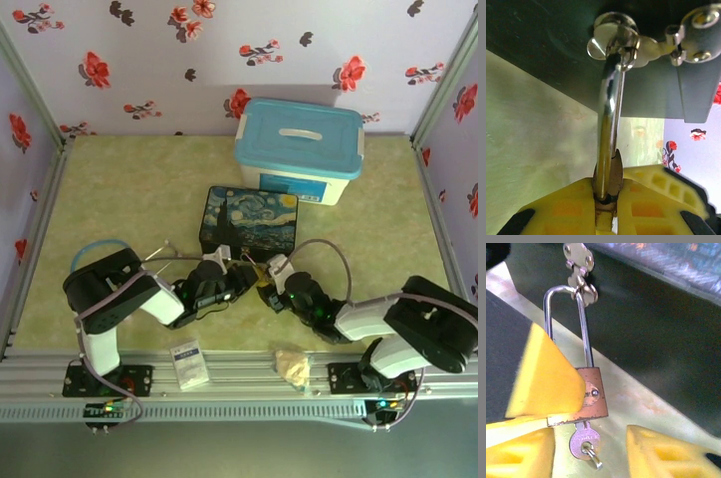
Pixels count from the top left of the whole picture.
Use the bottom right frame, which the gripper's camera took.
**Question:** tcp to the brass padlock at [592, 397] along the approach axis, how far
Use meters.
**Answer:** 0.006 m

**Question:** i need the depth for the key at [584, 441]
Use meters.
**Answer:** 0.091 m

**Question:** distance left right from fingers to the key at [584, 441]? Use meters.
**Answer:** 0.003 m left

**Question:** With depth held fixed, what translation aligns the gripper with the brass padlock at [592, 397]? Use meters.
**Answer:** 0.001 m right, then 0.018 m up

